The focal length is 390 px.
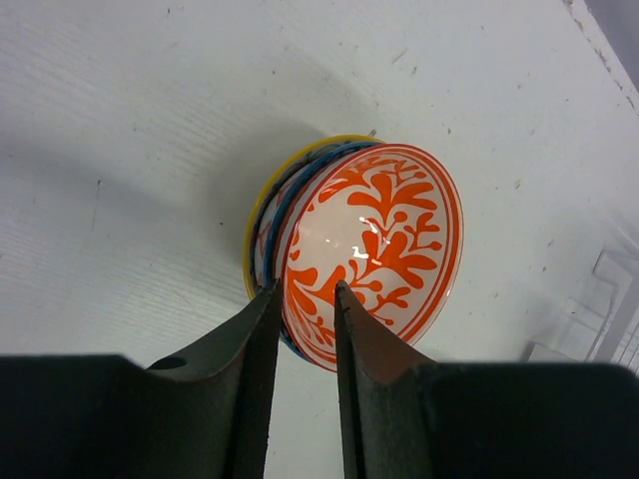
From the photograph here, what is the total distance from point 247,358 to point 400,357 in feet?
0.112

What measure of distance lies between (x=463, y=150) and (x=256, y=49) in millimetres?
176

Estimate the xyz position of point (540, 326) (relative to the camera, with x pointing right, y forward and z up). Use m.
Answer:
(0.233, 0.418, -0.091)

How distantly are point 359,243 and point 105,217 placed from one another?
139 millimetres

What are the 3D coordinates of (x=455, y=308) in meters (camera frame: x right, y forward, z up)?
(0.116, 0.346, -0.059)

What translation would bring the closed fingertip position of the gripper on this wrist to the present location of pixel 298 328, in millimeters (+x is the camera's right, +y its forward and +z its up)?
(-5, 31, -15)

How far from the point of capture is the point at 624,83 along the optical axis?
381 millimetres

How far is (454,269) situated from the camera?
0.216 metres

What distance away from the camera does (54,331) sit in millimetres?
203

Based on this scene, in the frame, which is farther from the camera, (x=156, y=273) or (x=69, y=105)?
(x=156, y=273)

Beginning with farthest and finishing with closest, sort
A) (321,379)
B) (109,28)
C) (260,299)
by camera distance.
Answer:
(321,379) → (109,28) → (260,299)

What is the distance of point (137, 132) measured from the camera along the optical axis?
19.9cm

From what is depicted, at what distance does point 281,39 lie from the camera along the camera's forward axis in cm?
22.1

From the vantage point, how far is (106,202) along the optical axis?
0.200m

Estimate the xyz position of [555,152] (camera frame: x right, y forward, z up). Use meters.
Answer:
(0.214, 0.358, 0.084)

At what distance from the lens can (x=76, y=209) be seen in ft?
0.639

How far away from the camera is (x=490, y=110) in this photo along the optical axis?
0.308 metres

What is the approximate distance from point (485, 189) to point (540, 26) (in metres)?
0.136

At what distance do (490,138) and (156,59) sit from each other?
0.823 feet

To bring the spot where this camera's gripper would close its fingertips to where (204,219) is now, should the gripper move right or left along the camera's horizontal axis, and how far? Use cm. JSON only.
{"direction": "left", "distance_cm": 6.2}

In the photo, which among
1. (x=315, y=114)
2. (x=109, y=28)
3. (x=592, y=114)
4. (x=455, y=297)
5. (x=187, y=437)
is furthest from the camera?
(x=592, y=114)

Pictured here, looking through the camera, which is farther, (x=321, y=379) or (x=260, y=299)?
(x=321, y=379)

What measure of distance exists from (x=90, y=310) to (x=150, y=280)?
0.111ft

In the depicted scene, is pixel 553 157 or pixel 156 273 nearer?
pixel 156 273

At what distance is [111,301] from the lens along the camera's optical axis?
0.213 metres

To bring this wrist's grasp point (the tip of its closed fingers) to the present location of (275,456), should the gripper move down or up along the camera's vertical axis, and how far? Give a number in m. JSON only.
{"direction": "down", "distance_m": 0.137}

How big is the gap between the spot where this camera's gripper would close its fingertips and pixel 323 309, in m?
0.060
